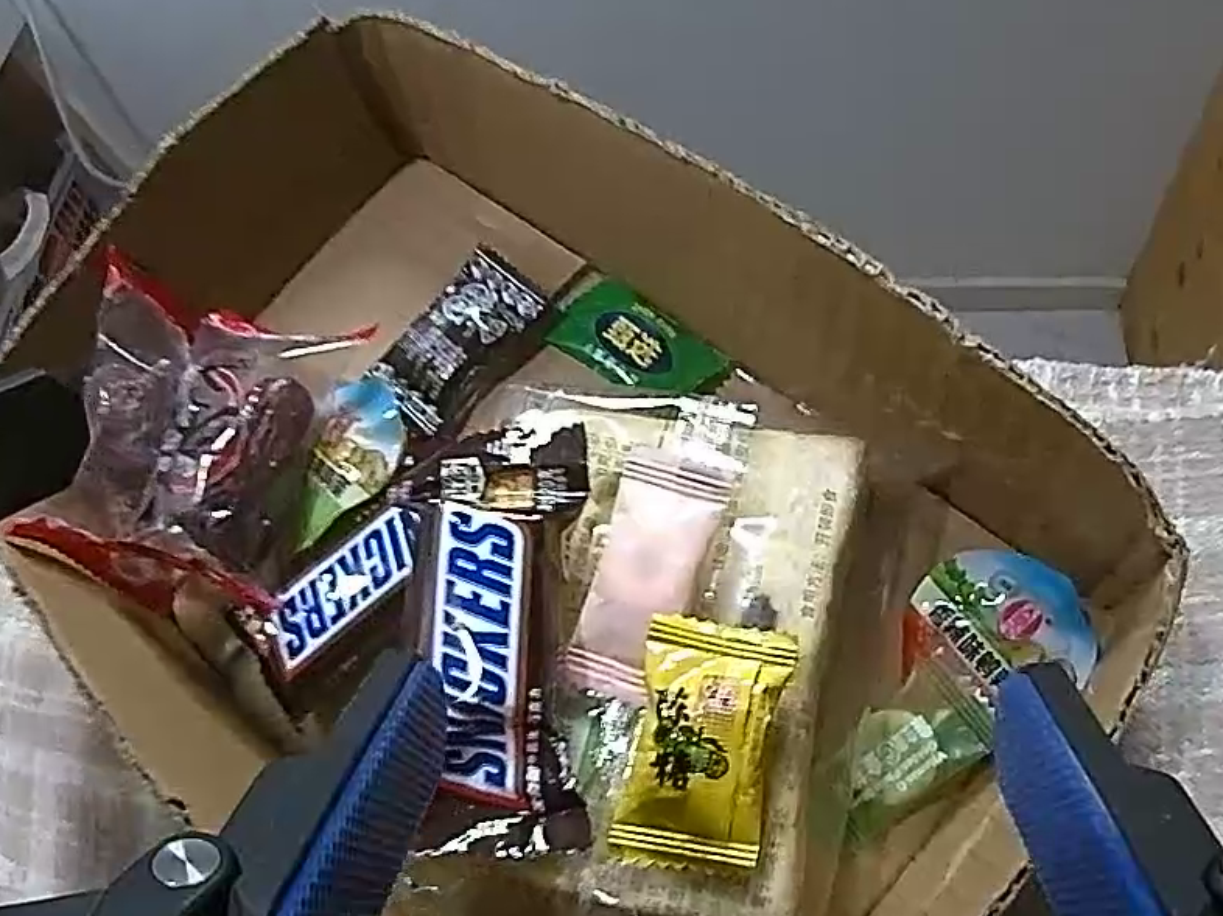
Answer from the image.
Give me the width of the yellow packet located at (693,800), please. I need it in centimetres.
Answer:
Best guess: 2.4 cm.
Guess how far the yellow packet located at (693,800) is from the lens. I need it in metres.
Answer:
Approximately 0.166 m.
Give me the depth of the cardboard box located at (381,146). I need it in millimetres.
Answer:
278 mm from the camera.
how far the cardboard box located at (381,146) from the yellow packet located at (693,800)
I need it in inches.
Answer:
It's about 8.5 in.
